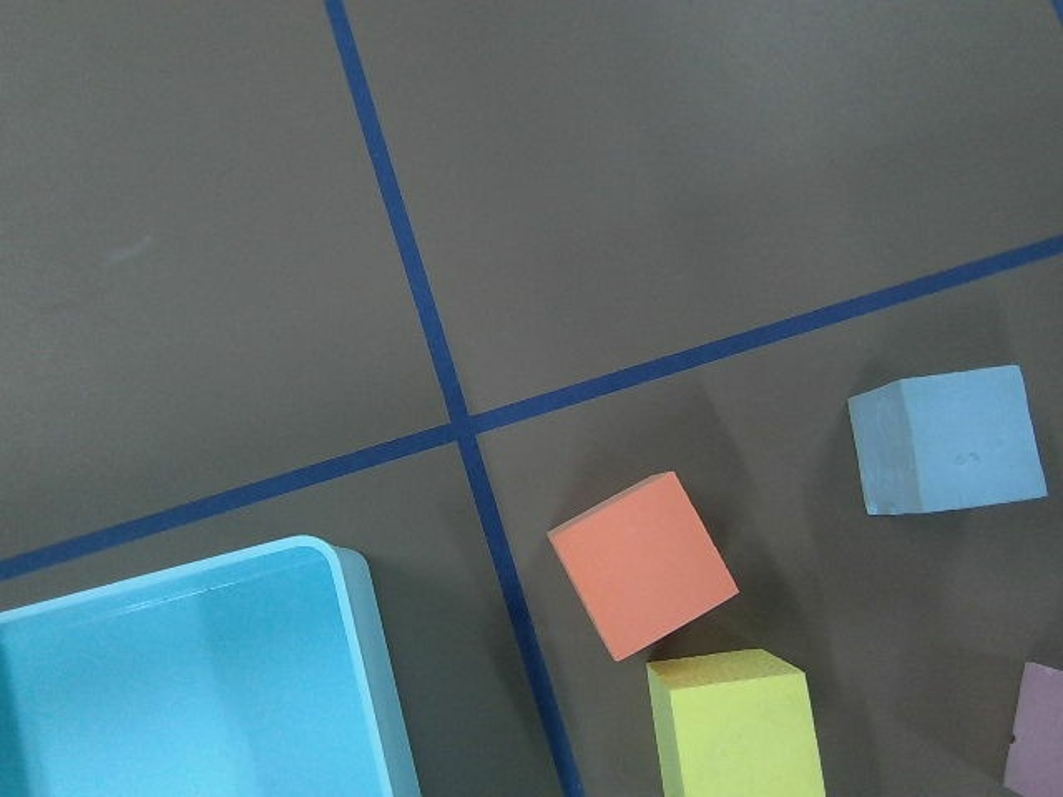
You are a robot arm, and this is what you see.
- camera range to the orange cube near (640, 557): 33.7 cm
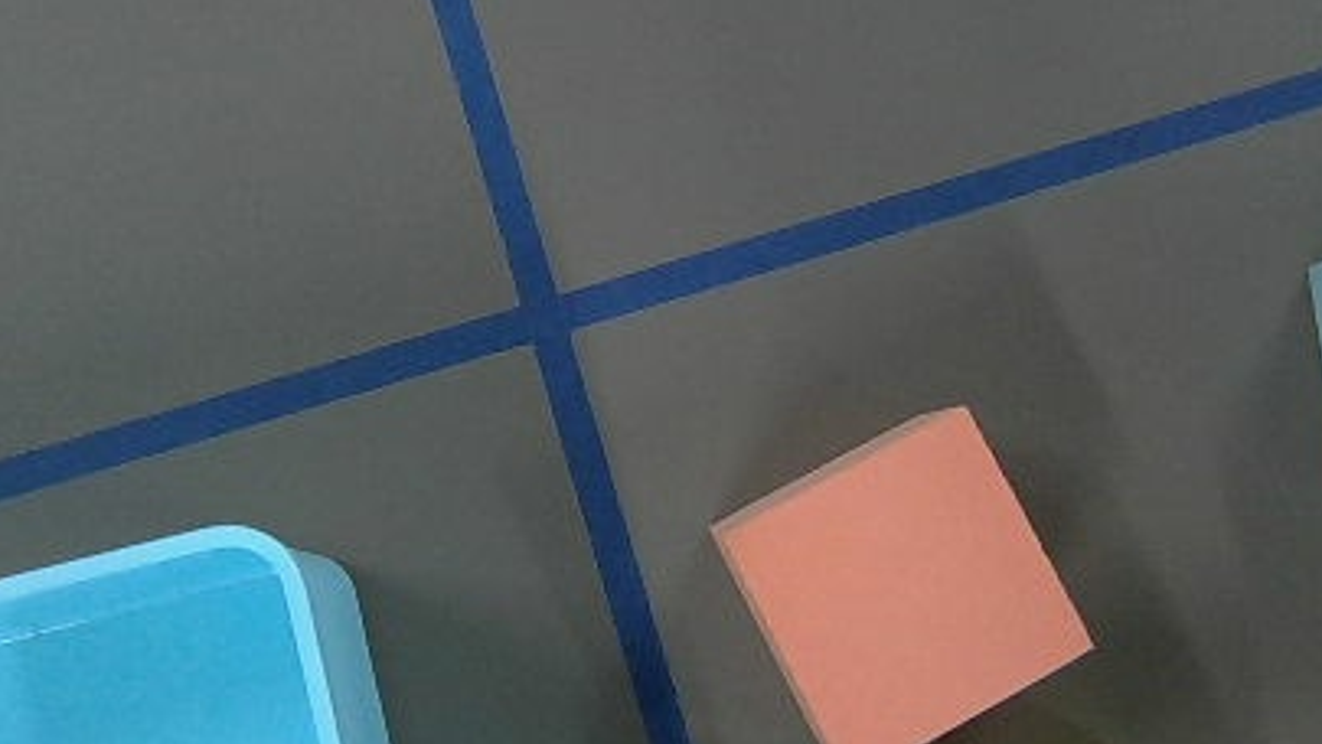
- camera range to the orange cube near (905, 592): 33.3 cm
